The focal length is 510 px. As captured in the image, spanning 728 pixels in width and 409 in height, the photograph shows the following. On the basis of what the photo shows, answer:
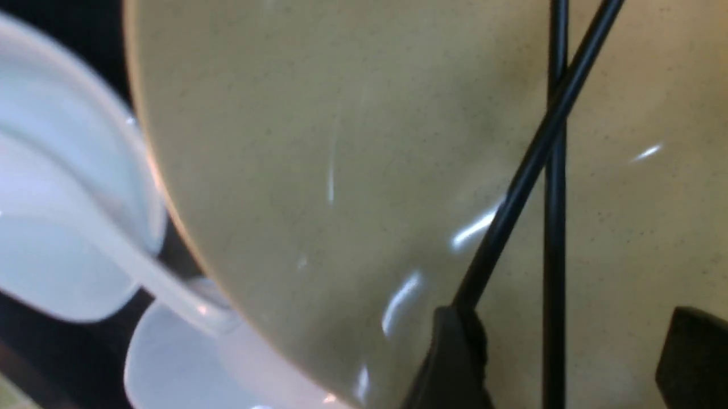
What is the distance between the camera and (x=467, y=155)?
0.187 meters

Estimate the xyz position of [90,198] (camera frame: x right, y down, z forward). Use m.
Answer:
(-0.112, -0.005, 0.213)

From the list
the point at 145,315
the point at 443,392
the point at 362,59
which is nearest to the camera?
the point at 443,392

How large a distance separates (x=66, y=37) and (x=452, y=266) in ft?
0.536

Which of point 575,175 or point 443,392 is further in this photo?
point 575,175

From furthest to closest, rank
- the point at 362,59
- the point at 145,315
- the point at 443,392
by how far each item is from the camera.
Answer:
the point at 145,315 > the point at 362,59 > the point at 443,392

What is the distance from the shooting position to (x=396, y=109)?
0.177 metres

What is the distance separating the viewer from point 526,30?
0.163 meters

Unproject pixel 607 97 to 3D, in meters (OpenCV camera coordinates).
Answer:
(0.080, -0.038, 0.170)

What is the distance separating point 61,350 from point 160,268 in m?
0.076

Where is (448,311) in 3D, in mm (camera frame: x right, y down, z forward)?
(20, 23, 118)

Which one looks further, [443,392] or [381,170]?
[381,170]

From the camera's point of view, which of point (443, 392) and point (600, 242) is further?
point (600, 242)

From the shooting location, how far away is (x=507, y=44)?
0.544ft

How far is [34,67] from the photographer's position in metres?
0.189

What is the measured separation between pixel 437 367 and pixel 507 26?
0.115 metres

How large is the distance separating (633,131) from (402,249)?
8.8 cm

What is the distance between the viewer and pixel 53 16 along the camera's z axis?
7.15 inches

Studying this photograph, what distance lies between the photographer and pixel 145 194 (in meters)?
0.209

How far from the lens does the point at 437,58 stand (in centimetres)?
17.0

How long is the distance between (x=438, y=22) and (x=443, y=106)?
2.8 centimetres

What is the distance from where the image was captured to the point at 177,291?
0.227m

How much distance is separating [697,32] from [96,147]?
21.2 cm
